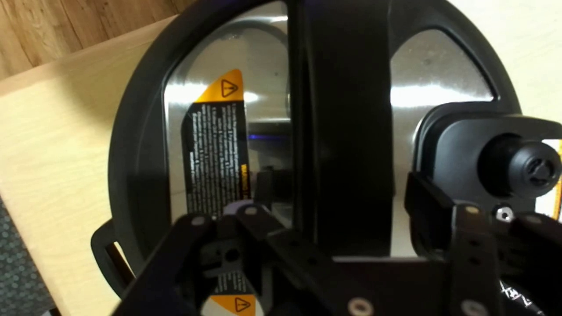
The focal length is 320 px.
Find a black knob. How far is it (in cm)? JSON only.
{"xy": [520, 166], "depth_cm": 15.0}
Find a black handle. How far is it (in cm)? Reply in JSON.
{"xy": [114, 268], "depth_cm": 25.2}
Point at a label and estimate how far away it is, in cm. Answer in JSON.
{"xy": [549, 202], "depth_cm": 18.0}
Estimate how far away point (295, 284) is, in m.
0.08
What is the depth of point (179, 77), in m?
0.17
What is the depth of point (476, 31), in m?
0.18
